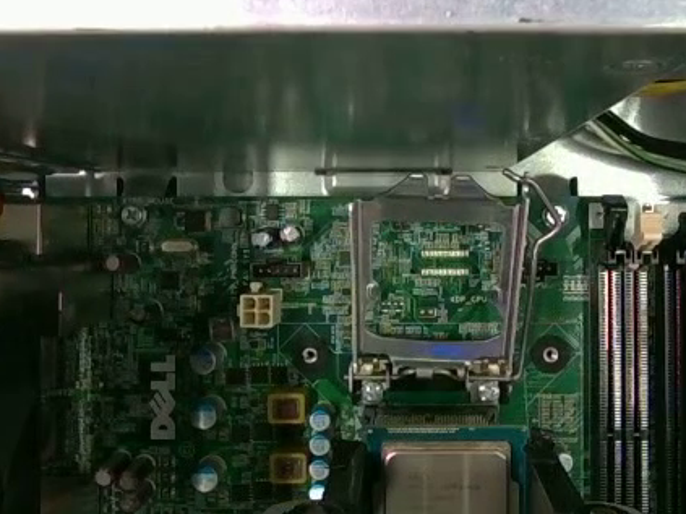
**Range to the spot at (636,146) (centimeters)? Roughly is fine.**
19

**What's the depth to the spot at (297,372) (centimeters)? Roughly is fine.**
21

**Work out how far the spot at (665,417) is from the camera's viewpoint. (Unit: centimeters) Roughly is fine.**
19

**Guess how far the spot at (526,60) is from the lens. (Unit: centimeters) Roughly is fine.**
7

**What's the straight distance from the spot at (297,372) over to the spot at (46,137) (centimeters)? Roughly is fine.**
10

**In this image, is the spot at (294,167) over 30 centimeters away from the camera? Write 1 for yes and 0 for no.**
0

